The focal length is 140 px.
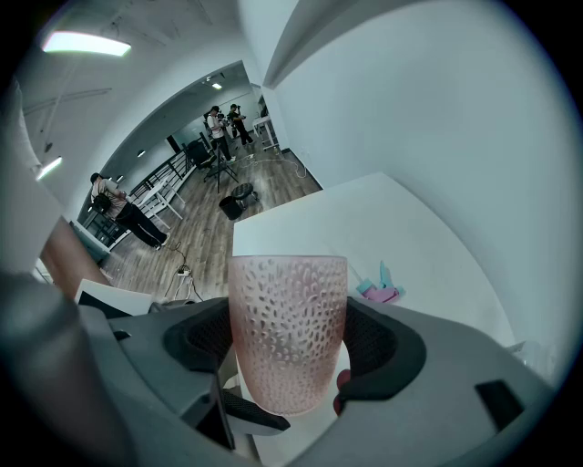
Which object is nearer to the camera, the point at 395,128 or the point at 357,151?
the point at 395,128

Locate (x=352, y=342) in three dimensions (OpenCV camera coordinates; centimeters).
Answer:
(3.9, 6.8, 6.7)

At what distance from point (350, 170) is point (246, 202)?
161.5cm

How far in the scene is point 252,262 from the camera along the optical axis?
66mm

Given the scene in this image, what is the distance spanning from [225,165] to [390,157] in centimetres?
281.4

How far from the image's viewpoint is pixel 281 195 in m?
1.929

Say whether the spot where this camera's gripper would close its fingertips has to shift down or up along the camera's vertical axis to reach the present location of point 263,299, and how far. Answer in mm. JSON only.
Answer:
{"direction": "up", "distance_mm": 20}

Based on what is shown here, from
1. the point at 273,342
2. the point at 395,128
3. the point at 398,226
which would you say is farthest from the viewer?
the point at 395,128

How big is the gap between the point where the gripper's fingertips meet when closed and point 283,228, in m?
0.309

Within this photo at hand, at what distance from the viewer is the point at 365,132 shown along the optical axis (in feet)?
1.689

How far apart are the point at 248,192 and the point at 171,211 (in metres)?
2.593

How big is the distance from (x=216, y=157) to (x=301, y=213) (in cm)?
380.3

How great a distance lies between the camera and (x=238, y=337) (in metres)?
0.068

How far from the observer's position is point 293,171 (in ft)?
7.585

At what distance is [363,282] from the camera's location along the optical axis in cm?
25.5

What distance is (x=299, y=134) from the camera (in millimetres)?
1737

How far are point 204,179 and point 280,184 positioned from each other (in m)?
2.511

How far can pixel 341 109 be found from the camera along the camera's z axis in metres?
0.599

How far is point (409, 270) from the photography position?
23.8 centimetres

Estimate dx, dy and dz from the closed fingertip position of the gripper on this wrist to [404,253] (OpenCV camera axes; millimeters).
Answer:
(274, -4, 156)

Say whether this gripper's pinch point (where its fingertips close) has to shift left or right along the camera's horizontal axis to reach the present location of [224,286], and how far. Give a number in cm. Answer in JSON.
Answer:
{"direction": "left", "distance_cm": 62.1}

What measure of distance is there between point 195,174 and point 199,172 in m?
0.257

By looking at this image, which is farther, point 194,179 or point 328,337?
point 194,179

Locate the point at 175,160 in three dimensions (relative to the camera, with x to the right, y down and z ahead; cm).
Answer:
(-388.2, -244.5, 361.0)

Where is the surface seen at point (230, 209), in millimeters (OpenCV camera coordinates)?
(-783, -301, 1765)

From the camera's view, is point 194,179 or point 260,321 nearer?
point 260,321

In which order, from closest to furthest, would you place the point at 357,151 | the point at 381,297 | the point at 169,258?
the point at 381,297 < the point at 357,151 < the point at 169,258
